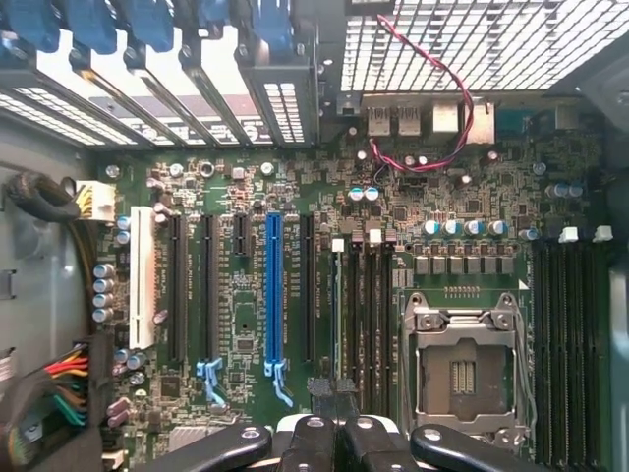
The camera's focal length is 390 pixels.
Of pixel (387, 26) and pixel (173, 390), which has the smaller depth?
pixel (387, 26)
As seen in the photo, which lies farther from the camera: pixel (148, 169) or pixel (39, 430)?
pixel (148, 169)
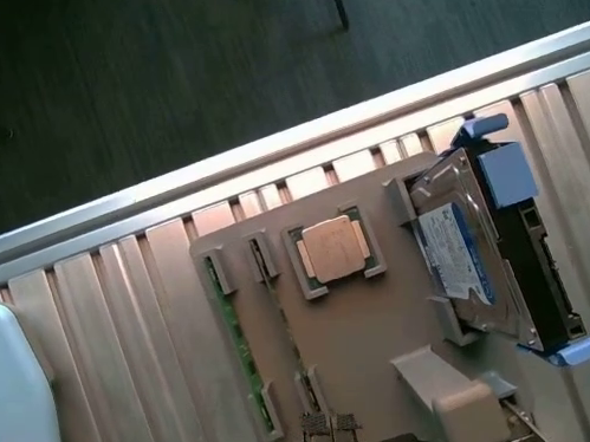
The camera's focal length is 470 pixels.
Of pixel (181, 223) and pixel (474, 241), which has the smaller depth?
pixel (474, 241)
